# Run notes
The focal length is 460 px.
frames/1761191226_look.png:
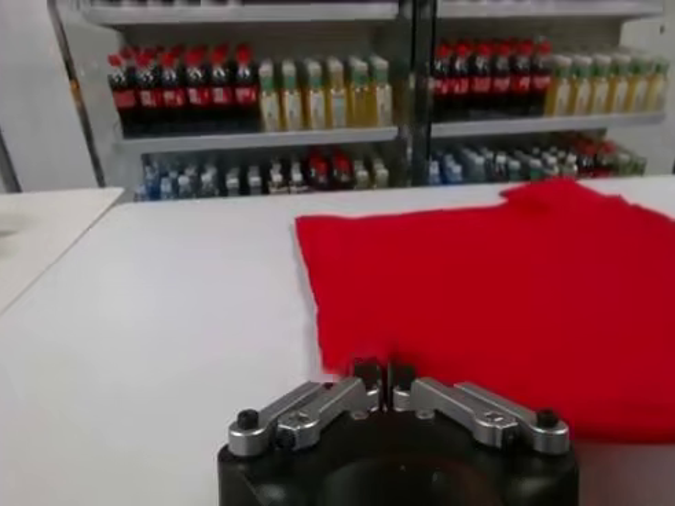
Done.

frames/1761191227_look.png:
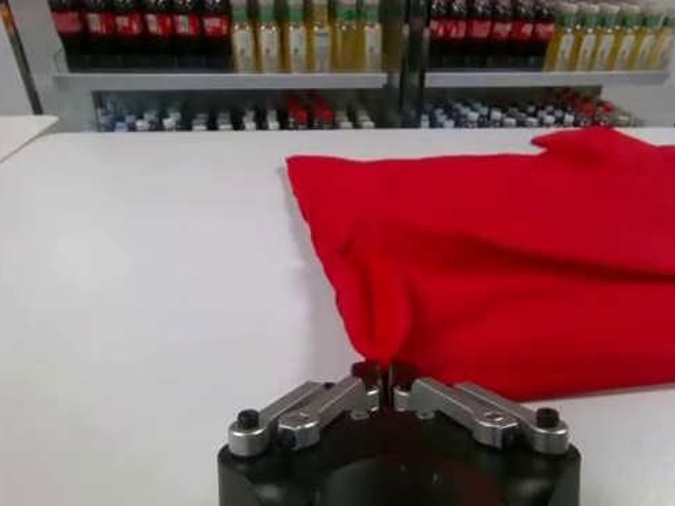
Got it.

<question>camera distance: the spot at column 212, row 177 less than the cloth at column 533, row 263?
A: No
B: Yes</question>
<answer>A: No</answer>
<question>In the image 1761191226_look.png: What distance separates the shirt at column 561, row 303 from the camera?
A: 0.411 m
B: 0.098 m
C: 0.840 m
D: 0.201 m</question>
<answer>A: 0.411 m</answer>
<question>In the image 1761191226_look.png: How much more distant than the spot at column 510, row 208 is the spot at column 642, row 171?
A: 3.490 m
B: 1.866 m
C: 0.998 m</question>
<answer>C: 0.998 m</answer>
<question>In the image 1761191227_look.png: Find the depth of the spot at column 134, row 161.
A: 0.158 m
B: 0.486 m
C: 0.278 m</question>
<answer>B: 0.486 m</answer>
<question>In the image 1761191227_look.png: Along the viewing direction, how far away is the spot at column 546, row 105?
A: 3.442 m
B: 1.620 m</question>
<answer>B: 1.620 m</answer>
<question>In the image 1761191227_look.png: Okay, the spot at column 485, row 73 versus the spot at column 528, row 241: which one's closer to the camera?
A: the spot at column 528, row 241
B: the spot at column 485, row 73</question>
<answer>A: the spot at column 528, row 241</answer>
